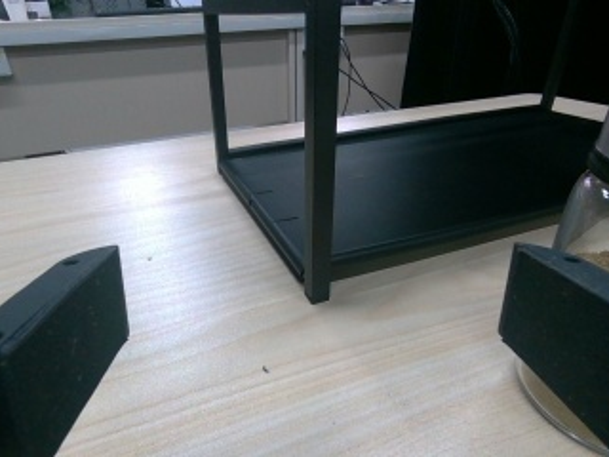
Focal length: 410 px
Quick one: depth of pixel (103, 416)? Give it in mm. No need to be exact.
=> 138 mm
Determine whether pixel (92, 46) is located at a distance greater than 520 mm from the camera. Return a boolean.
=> True
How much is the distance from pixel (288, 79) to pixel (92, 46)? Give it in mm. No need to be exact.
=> 669 mm
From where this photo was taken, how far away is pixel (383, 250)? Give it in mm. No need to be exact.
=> 205 mm
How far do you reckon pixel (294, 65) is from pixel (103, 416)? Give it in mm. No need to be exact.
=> 1511 mm
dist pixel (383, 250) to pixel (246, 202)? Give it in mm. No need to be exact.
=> 108 mm
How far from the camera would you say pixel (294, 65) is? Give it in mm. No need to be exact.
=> 1498 mm
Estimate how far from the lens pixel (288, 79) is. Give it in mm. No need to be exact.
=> 1529 mm
